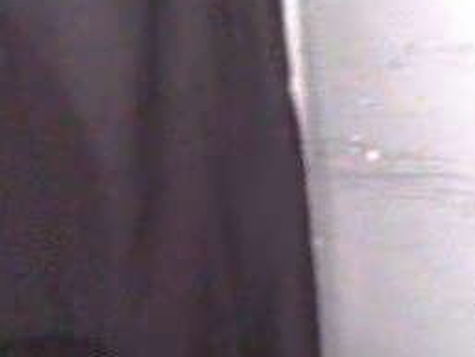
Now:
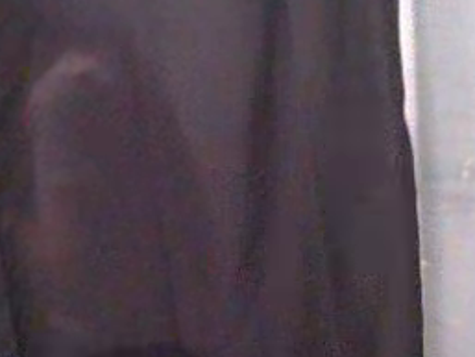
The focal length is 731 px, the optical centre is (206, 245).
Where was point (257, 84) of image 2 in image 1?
[141, 63]
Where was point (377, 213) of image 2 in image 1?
[269, 193]
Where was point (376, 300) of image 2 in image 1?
[271, 281]
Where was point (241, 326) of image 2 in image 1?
[136, 313]
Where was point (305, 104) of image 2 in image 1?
[191, 83]
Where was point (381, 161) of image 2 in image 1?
[270, 140]
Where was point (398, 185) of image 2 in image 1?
[288, 164]
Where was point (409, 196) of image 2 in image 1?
[299, 175]
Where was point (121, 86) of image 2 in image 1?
out of view
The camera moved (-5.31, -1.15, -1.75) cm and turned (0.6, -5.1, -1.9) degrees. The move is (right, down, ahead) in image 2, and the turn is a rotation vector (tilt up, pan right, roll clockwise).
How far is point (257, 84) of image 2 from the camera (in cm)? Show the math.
In image 1: (141, 63)
Lens distortion: small
Corrected for the turn = (141, 63) rotated by (-0.6, 5.1, 1.9) degrees = (212, 71)
Shift in x = 212 - 257 = -45 px
Pixels from centre = 212 - 206 = 6 px
Depth = (focal length * move right - pixels from centre * move ahead) / shift = (731 * (-5.31) - 6 * (-1.75)) / (-45) = (-3881.61 - (-10.5)) / (-45) = -3871.11 / (-45) = 86.0 cm
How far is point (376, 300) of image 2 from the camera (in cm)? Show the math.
In image 1: (271, 281)
Lens distortion: small
Corrected for the turn = (271, 281) rotated by (-0.6, 5.1, 1.9) degrees = (336, 292)
Shift in x = 336 - 376 = -40 px
Pixels from centre = 336 - 206 = 130 px
Depth = (focal length * move right - pixels from centre * move ahead) / shift = (731 * (-5.31) - 130 * (-1.75)) / (-40) = (-3881.61 - (-227.5)) / (-40) = -3654.11 / (-40) = 91.4 cm
